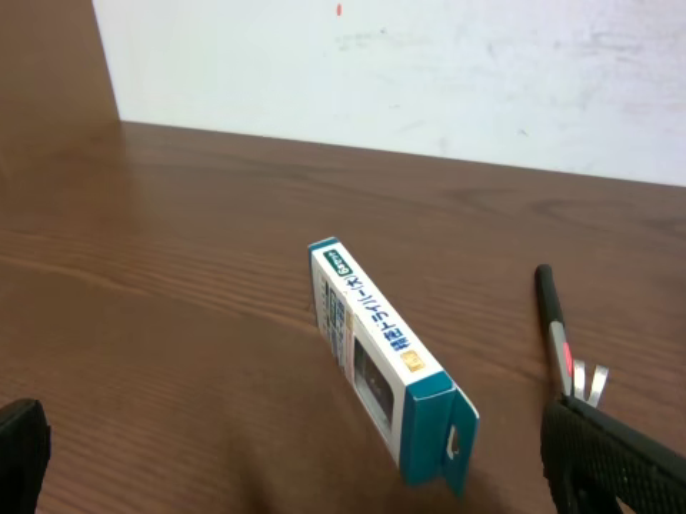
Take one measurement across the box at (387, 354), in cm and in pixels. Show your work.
True span ≈ 15.7 cm
Opposite edges: (322, 241), (462, 484)
Span in pixels = √((462 - 322)² + (484 - 241)²) = 280 px
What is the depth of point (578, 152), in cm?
54.5
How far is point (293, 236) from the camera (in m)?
0.452
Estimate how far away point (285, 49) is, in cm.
58.7
